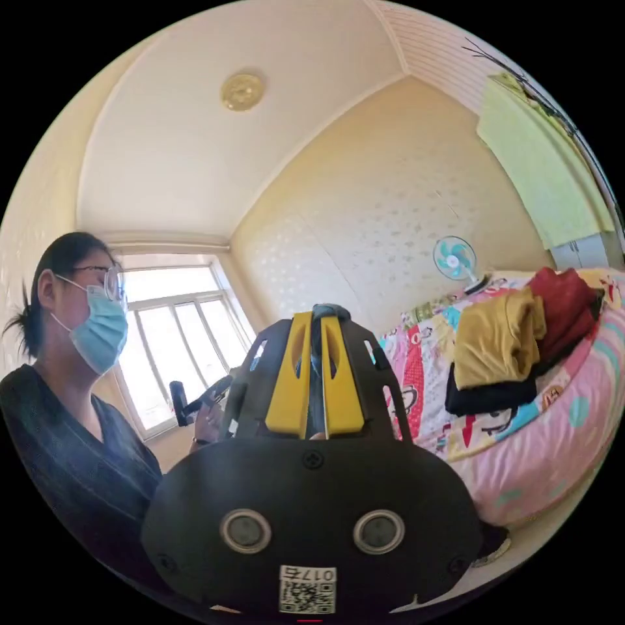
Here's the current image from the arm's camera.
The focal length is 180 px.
Query: Which lies at the greater depth: the surface at (x=370, y=192) or the surface at (x=329, y=211)?
Result: the surface at (x=329, y=211)
Query: distance from camera to the surface at (x=269, y=241)?
Result: ~2.22 m
Query: How far apart are the surface at (x=329, y=211) and the surface at (x=409, y=242) in real space, point to point?
Result: ~0.88 m
Query: What depth does the camera see the surface at (x=351, y=159) at?
Result: ~1.48 m
Query: Distance between the surface at (x=351, y=159) and the surface at (x=274, y=267) please
Result: ~1.58 m
Query: Is it the surface at (x=409, y=242) or the surface at (x=274, y=267) that's farther from the camera?
Result: the surface at (x=274, y=267)
Query: Estimate the true distance between the surface at (x=370, y=192) and the surface at (x=279, y=252).
Result: ~1.27 m
Query: quick q: the surface at (x=279, y=252) under 4 m from the cam? True or false?
Result: true
